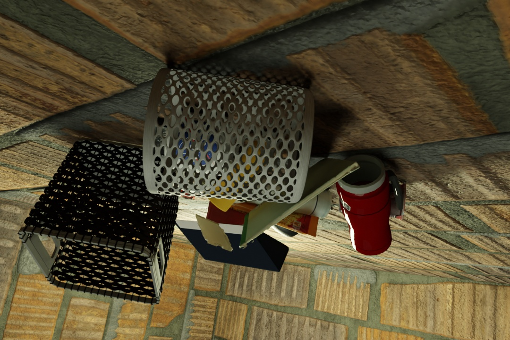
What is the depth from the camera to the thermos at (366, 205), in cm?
76.7
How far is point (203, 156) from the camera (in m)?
0.627
